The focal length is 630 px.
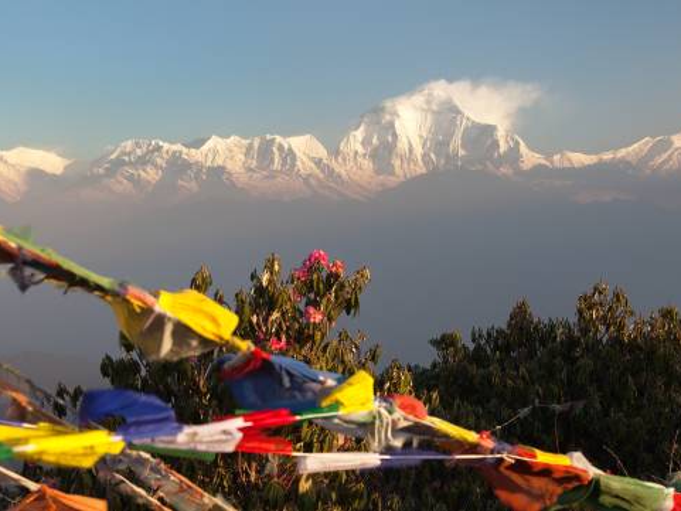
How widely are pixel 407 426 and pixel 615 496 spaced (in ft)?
5.59

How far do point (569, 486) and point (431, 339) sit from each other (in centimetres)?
1291

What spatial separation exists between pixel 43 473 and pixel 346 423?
5791 millimetres

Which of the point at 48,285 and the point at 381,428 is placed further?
the point at 381,428

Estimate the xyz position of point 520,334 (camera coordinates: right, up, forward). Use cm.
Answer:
(449, -199, 1598)

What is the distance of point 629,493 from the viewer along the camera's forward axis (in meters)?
4.21

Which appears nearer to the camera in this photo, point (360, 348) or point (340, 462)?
point (340, 462)

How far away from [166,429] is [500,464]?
220 cm

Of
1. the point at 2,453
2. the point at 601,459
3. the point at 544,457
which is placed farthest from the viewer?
the point at 601,459

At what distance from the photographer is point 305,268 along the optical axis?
8.11 m

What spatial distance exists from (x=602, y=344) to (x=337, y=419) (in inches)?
501

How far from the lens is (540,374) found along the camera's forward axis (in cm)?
1374

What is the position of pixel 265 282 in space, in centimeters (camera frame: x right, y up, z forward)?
(-92, -33, 766)

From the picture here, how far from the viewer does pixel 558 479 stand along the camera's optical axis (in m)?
4.16

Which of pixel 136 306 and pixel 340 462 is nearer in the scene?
pixel 136 306

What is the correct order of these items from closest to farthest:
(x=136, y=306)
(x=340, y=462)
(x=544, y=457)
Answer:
(x=136, y=306), (x=340, y=462), (x=544, y=457)

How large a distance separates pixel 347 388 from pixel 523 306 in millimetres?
14090

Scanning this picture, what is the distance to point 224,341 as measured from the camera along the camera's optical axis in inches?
119

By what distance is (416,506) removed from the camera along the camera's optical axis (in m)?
9.23

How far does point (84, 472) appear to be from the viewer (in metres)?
6.53

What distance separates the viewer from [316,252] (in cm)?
826

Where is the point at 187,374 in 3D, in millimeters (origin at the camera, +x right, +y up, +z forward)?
(-1784, -1388, 7309)

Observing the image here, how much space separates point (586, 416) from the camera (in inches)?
468
